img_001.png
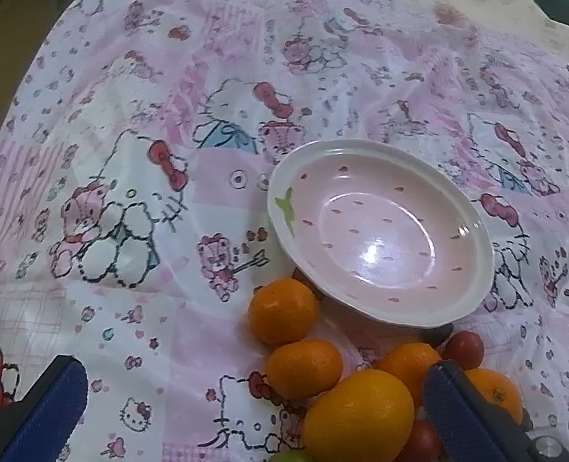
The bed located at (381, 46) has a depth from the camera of 0.550m.
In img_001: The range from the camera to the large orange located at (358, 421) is 0.180m.
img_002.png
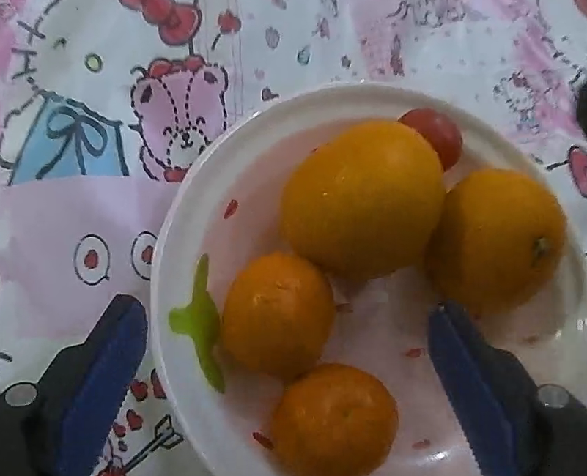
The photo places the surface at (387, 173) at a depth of 0.150m.
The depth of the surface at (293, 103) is 0.186m.
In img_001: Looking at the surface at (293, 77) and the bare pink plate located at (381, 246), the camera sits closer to the bare pink plate located at (381, 246).
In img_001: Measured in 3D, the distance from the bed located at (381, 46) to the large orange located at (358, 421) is 0.538m.
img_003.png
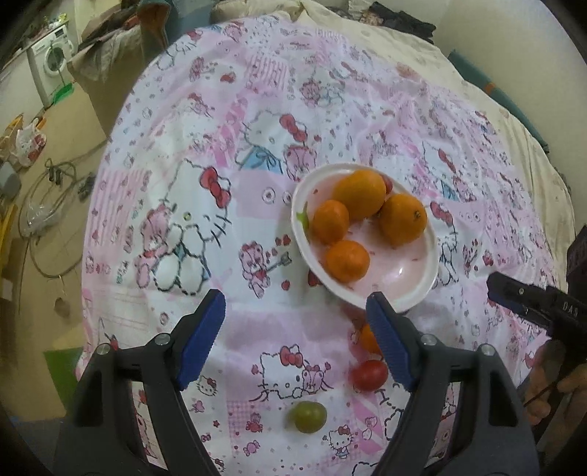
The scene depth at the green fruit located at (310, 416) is 0.142m.
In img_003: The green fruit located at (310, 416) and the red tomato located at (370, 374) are 0.069m apart.
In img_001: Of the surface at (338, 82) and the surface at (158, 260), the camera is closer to the surface at (158, 260).
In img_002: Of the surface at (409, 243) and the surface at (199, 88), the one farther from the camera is the surface at (199, 88).
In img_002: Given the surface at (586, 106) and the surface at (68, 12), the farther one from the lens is the surface at (68, 12).
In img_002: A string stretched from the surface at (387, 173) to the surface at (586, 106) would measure 0.072m.
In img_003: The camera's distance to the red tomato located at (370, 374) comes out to 0.174m.
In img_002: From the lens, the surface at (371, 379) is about 0.153m away.
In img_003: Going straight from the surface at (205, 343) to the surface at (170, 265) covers 0.118m.
